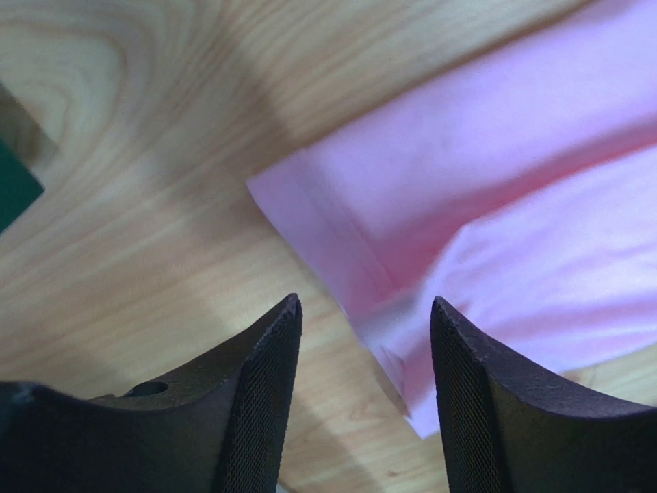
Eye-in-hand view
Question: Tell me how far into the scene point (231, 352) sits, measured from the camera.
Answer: 9.6 centimeters

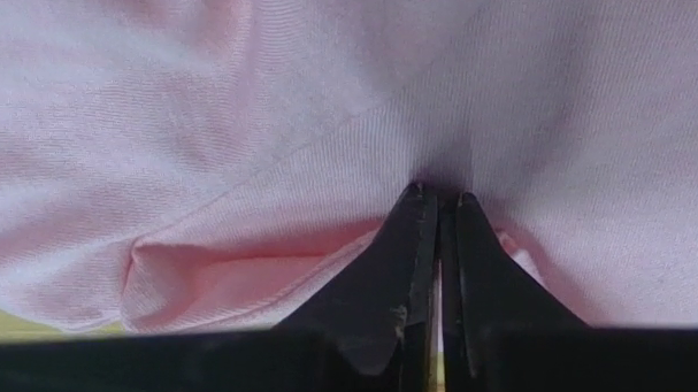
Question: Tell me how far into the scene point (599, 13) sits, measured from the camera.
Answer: 11.4 centimeters

